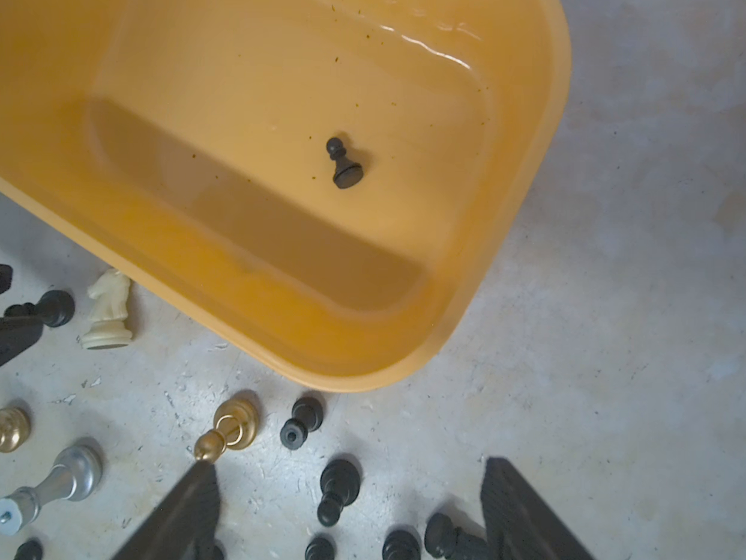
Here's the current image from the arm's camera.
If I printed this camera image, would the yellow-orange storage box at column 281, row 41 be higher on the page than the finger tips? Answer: yes
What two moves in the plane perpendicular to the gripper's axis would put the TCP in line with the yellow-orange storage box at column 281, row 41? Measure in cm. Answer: left 4.0, then up 7.6
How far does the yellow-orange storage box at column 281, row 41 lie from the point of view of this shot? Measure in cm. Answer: 21.8
